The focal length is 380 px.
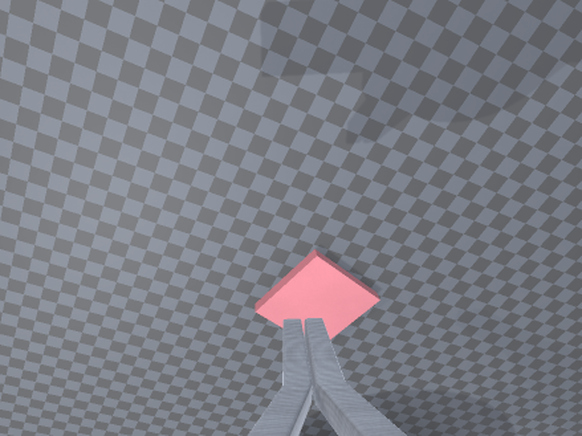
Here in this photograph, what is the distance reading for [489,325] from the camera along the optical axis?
0.804ft

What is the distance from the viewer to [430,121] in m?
0.170

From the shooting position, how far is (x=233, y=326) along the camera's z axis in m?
0.222

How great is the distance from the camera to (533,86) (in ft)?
0.553

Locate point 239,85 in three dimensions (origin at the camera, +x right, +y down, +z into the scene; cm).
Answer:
(-2.2, -5.4, 15.0)

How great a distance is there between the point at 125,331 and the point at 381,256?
0.146m

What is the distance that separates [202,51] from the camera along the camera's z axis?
0.463 ft

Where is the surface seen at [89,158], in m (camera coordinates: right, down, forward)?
(-0.089, -0.026, 0.158)

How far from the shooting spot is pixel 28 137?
0.149 m

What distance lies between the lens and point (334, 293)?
209 mm

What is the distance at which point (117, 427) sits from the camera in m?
0.258
